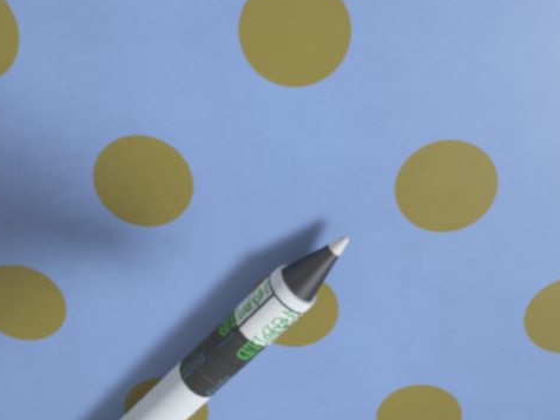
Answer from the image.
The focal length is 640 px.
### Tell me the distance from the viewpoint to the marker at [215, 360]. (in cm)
15.3 cm from the camera.

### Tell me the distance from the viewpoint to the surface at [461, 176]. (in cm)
14.1 cm from the camera.

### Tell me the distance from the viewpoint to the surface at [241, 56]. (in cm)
13.1 cm from the camera.

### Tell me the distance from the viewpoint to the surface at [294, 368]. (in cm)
16.8 cm from the camera.

